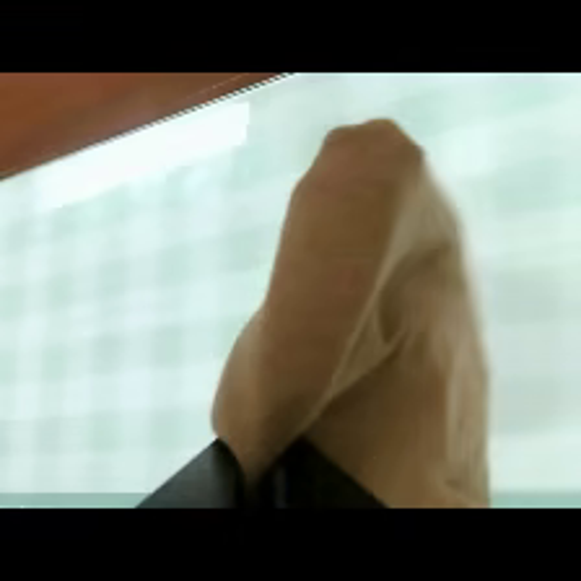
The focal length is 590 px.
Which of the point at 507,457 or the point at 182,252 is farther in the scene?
the point at 182,252

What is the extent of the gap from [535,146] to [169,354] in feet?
1.133

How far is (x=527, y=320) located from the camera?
40.6cm

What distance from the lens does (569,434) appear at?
38.5 cm

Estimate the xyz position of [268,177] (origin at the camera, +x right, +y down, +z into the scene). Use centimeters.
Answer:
(1.5, -13.1, 53.3)

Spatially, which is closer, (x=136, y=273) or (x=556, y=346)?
(x=556, y=346)

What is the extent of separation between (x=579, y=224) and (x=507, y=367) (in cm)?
10.6

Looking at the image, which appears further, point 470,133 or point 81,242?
point 81,242

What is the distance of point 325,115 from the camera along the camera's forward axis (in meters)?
0.512

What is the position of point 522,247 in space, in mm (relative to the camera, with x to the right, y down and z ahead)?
(188, -53, 415)

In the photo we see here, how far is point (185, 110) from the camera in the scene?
0.597m

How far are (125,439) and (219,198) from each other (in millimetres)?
246

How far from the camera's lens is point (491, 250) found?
0.425 meters

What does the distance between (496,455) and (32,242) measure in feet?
1.772

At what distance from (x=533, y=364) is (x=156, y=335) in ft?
1.076

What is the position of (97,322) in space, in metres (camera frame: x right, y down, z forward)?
(-0.160, -0.001, 0.613)

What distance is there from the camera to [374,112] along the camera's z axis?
48.8 cm

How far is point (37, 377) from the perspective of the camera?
64.8 centimetres

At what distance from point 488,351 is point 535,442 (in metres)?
0.067

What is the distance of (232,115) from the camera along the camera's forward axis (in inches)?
22.24

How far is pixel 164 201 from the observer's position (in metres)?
0.593
